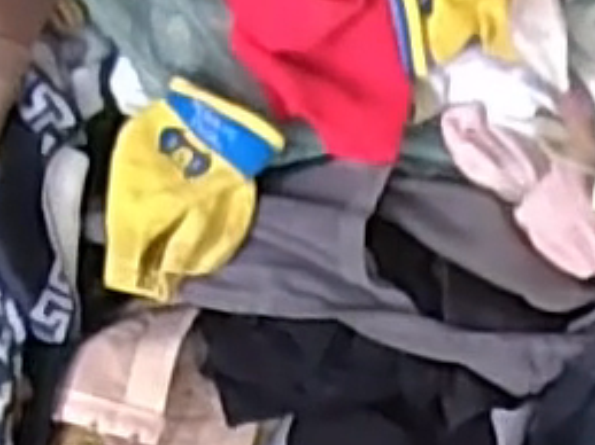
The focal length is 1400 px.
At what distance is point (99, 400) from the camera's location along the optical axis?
1.966 feet

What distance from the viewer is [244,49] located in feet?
2.01

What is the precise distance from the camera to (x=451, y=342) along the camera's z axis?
0.59 m

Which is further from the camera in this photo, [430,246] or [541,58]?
[430,246]

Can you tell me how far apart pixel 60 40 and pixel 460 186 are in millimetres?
195

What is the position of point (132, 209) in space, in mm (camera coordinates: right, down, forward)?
(-68, -5, 583)

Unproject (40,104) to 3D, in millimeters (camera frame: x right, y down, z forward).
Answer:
(-110, -51, 615)

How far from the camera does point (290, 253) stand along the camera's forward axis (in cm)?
58.1

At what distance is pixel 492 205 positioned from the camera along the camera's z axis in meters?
0.61

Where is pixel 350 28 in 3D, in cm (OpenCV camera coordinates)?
(2.3, -8.5, 61.7)

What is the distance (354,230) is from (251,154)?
5.3 cm

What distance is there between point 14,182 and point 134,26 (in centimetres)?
8.6

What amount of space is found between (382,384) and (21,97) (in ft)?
0.64

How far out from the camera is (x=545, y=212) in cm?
59.7

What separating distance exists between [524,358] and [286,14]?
18.1 cm

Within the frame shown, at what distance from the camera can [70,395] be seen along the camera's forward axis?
60.0cm

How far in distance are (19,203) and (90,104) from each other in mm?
65

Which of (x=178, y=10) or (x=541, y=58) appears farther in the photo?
(x=178, y=10)

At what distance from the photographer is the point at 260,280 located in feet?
1.90

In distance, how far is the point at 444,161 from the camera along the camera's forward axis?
2.027 feet
